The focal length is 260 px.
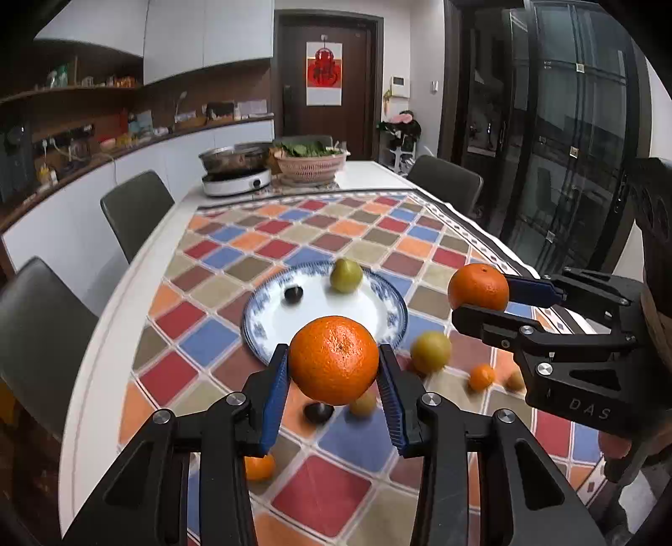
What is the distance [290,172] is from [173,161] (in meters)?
1.440

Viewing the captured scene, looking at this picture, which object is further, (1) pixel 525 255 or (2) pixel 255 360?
(1) pixel 525 255

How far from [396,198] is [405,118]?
67.12 inches

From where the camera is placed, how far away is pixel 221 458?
0.163 feet

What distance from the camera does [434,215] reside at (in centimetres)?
65.6

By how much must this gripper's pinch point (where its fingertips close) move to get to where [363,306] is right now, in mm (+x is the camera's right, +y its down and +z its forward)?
(42, -5, 233)

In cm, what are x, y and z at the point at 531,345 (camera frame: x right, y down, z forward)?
(9.1, 2.8, 9.1)

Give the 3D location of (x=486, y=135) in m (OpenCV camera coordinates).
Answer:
(1.614, -1.591, 2.035)

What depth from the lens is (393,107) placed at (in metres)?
1.946

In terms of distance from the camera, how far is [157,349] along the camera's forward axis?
29.0 centimetres

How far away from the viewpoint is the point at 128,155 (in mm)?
976

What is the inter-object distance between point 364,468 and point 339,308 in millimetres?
216

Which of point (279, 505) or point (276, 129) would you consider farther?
point (276, 129)

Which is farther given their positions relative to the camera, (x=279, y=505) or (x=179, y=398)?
(x=179, y=398)

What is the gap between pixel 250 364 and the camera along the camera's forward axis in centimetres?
28.5

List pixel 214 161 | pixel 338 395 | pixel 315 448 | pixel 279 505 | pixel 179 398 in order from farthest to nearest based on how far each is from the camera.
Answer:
1. pixel 214 161
2. pixel 179 398
3. pixel 315 448
4. pixel 279 505
5. pixel 338 395

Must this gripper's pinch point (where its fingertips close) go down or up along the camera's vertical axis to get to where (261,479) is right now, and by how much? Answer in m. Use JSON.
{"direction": "down", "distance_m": 0.137}

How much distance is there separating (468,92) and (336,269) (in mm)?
2037

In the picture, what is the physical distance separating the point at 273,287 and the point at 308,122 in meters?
2.250

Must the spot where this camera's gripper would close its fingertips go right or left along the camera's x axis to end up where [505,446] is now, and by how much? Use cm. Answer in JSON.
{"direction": "right", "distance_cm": 4.7}

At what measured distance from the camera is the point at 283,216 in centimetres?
62.1

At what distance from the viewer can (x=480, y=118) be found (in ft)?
6.255

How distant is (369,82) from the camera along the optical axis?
1.869 metres

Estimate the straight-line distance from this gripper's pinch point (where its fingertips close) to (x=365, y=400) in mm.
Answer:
128

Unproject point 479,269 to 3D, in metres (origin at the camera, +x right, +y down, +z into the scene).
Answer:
(0.090, -0.010, 0.141)

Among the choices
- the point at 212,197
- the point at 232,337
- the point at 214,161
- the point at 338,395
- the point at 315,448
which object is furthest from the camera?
the point at 212,197

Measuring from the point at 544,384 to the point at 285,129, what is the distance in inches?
98.67
